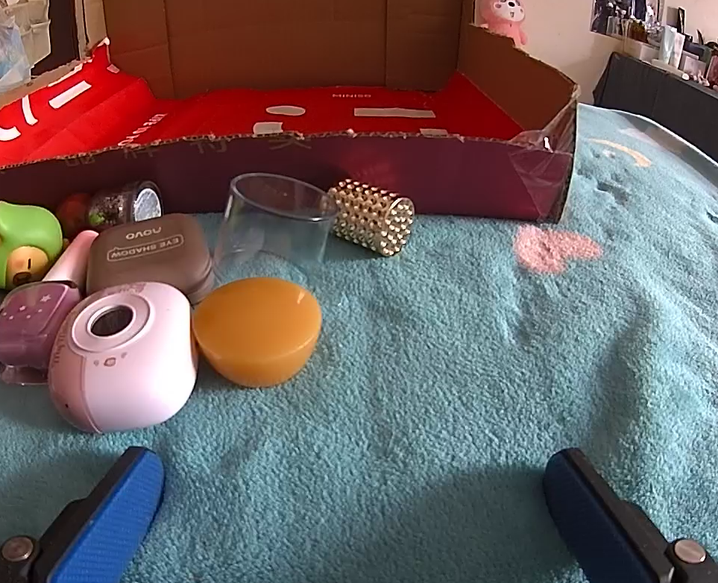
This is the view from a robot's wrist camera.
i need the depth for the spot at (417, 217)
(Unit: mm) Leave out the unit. 212
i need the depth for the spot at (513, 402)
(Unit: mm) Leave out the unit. 124
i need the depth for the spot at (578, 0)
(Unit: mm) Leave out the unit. 1167
